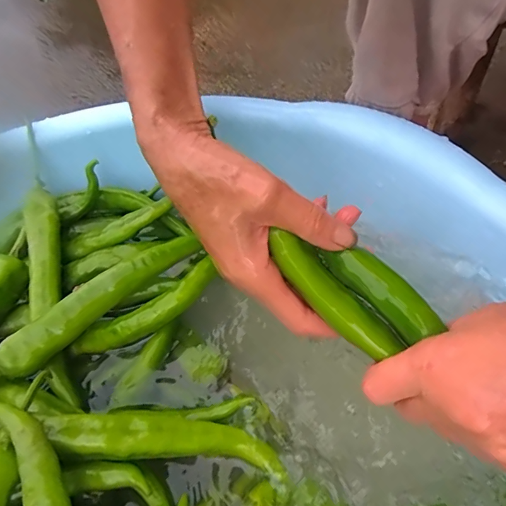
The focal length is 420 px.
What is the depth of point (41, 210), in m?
0.318
